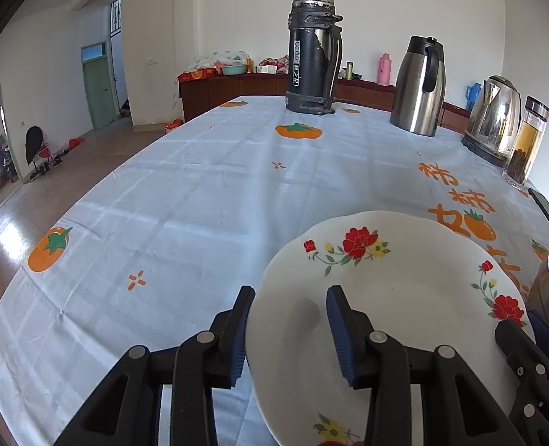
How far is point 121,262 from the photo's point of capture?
0.598ft

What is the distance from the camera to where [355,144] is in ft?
1.24

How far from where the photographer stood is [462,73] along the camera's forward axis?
4.906 feet

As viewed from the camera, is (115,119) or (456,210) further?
(115,119)

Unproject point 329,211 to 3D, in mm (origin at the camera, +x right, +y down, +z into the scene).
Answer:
(55, -12, 231)

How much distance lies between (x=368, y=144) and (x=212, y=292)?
36.1 centimetres

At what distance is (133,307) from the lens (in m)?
0.15

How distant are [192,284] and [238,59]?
2.80 metres

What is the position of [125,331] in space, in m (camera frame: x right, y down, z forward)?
(-0.109, 0.077, 0.132)

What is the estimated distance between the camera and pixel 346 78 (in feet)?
6.23

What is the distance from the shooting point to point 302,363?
0.10 metres

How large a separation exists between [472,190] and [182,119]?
10.638 ft

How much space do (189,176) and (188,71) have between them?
102.97 inches

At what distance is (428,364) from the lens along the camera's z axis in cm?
5.4

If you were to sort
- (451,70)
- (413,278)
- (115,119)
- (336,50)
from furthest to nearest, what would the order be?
(115,119) > (451,70) > (336,50) > (413,278)

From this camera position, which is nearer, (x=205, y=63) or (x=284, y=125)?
(x=284, y=125)

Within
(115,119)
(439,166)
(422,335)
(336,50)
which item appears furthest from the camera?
(115,119)

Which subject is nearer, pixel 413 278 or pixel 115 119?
pixel 413 278

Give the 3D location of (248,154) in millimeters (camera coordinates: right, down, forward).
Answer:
(-38, -101, 337)

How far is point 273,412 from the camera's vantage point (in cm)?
6.3

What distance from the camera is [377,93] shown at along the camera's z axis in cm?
177.3

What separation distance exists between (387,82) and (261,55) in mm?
1417

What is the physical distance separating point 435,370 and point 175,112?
11.194ft
